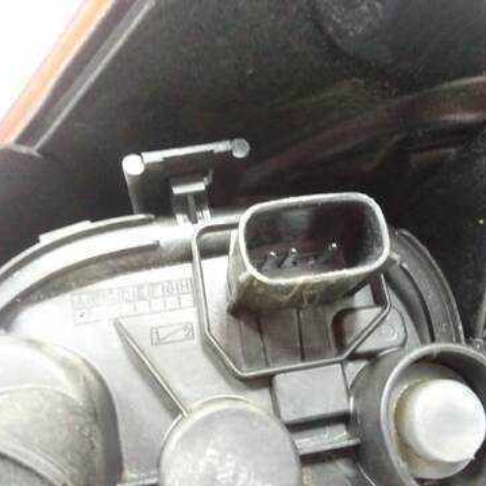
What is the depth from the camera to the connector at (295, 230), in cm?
10.3
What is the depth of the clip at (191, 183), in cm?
10.5
